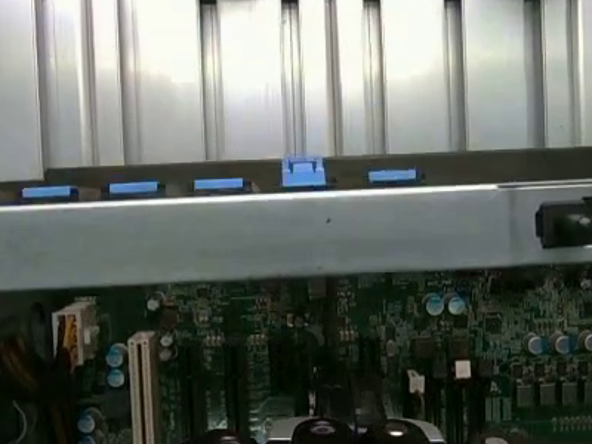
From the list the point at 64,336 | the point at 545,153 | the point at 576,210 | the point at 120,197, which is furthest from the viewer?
the point at 545,153

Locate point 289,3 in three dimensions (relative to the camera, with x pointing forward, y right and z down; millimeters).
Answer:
(281, -3, -106)

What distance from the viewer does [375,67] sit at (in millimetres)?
281

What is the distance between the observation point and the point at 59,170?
27.3 cm

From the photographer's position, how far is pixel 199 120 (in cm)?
28.1

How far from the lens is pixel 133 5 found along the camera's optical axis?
0.914 ft

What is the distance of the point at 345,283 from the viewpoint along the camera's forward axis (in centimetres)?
26.6

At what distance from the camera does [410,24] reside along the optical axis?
0.918ft

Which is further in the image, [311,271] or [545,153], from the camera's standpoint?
[545,153]

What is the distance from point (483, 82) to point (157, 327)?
0.635 feet

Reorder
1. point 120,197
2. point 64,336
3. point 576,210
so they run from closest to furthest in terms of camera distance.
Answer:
point 576,210 → point 120,197 → point 64,336

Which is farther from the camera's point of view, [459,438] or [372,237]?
[459,438]

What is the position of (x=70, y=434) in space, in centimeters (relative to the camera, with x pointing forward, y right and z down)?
(26.0, -9.9, 9.3)

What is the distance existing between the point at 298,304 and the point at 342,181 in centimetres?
5.9

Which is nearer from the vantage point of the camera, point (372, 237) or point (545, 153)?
point (372, 237)

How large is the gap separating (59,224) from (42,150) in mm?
184

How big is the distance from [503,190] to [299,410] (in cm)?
18.2

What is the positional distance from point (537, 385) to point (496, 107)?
0.133 m

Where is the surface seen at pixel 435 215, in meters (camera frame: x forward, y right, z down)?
(0.116, 0.028, -0.001)

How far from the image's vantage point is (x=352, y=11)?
27.9 centimetres

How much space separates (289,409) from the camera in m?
0.268

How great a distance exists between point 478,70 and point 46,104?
209 mm

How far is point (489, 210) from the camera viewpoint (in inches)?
4.56
